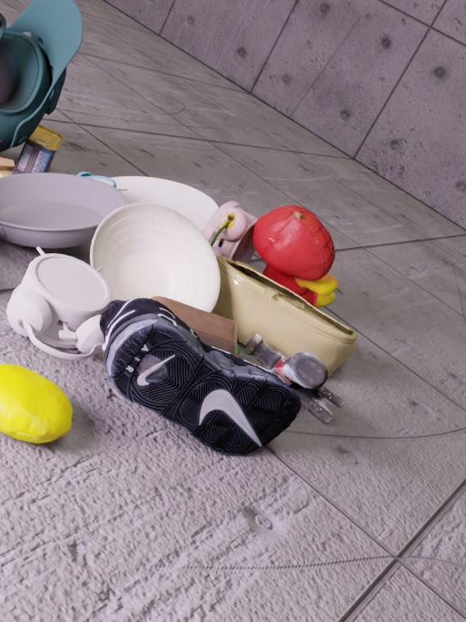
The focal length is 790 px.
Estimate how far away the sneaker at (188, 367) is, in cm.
83.7
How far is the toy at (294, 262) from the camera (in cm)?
120.1
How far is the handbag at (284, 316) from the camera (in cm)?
111.7
